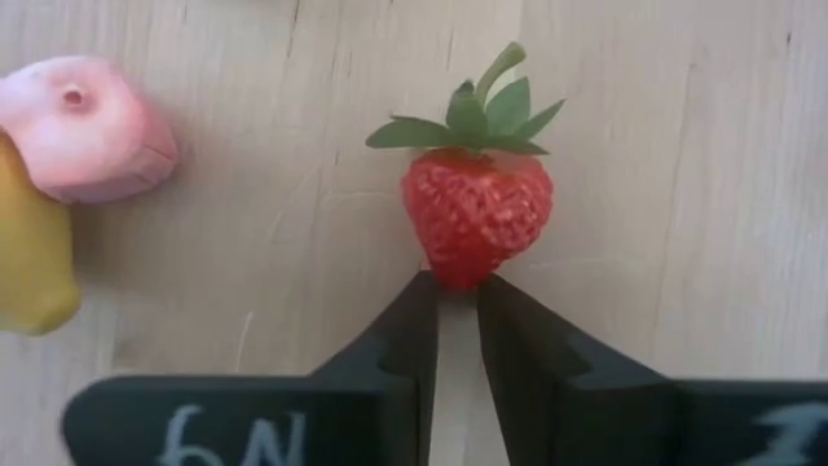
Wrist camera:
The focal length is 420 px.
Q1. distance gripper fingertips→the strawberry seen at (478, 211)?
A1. That's about 1.4 inches.

